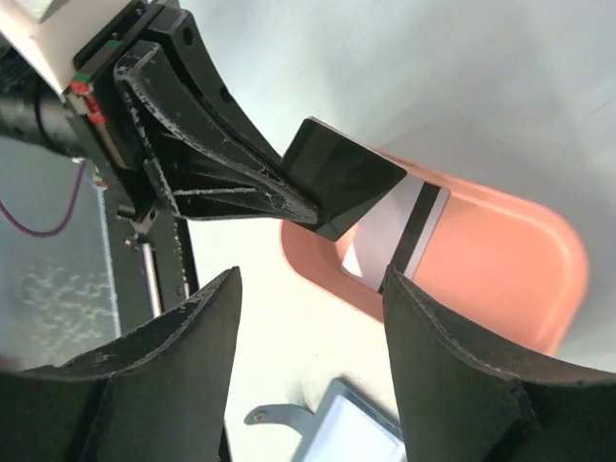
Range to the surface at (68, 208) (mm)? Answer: 551
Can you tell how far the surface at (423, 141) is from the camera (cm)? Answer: 29.4
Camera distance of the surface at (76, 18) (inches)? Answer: 6.2
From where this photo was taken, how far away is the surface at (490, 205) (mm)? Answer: 262
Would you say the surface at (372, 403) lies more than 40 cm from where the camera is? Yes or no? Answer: No.
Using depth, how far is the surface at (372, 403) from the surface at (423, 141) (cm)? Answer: 19.4
